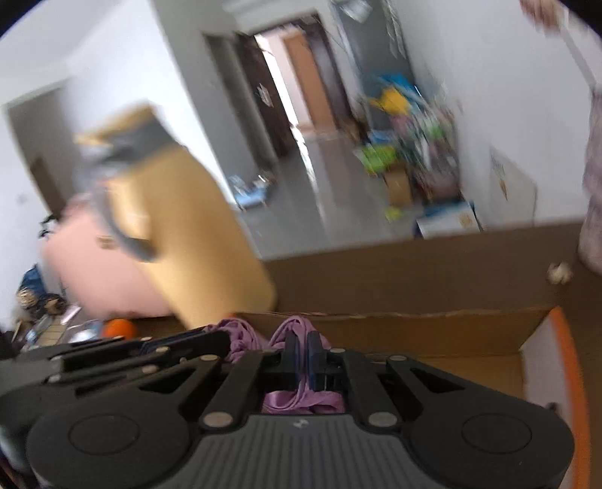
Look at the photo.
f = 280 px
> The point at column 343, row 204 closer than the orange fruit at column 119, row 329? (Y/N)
N
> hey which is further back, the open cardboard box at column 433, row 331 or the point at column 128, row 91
point at column 128, row 91
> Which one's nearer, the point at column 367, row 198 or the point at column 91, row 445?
point at column 91, row 445
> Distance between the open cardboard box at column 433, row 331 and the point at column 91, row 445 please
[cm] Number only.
25.2
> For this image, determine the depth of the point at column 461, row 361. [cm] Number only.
23.9
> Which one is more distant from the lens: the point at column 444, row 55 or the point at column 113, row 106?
point at column 113, row 106
